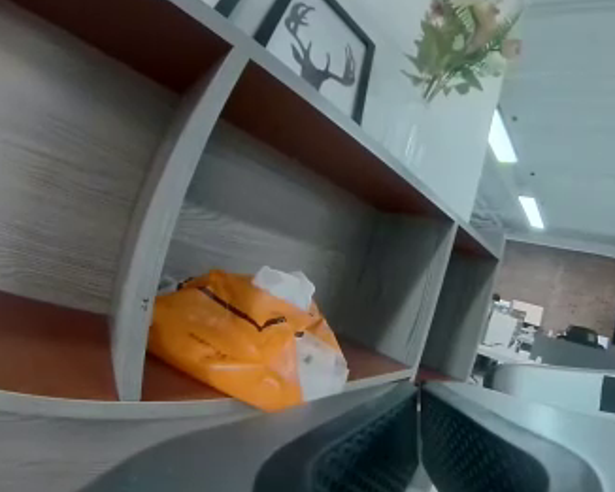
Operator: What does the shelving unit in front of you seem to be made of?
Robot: It seems to be made of wood or wood-effect board with a grey grain.
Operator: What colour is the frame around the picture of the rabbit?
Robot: The frame is black, but the picture in it shows an antlered deer's head, not a rabbit.
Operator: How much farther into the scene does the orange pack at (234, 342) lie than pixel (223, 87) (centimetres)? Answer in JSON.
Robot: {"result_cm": 5.7}
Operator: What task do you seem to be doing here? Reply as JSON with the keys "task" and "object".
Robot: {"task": "reaching toward a shelf, possibly to pick up or having just placed a package", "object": "orange plastic package"}
